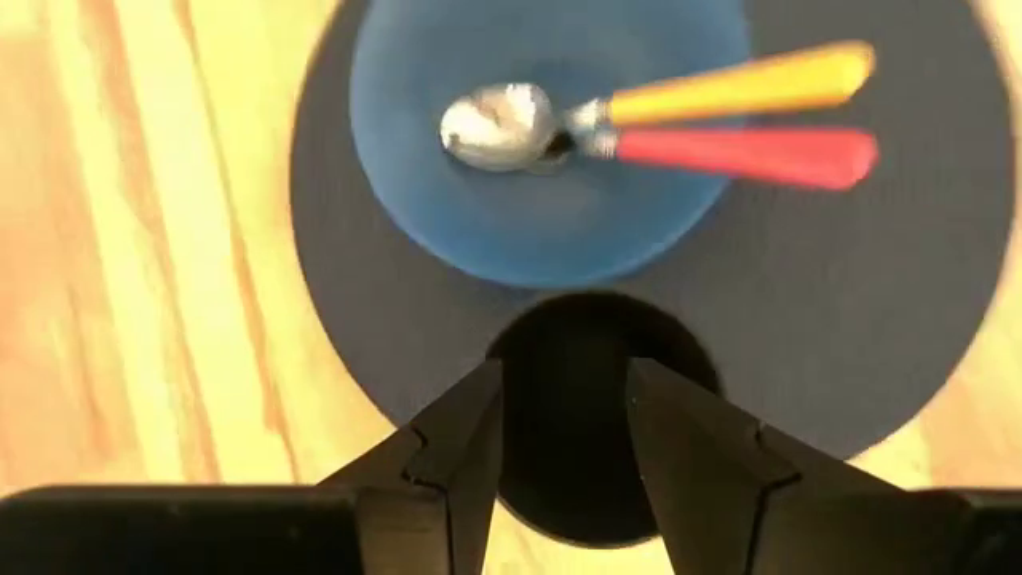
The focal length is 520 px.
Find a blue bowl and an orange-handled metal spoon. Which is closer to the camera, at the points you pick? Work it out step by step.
Blue bowl: pixel (559, 230), depth ≈ 25.2 cm
Orange-handled metal spoon: pixel (807, 79), depth ≈ 18.6 cm
Compare the depths: 18.6 < 25.2
Closer to the camera: orange-handled metal spoon
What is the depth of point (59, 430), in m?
0.32
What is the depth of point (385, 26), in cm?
23.3
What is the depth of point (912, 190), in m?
0.26
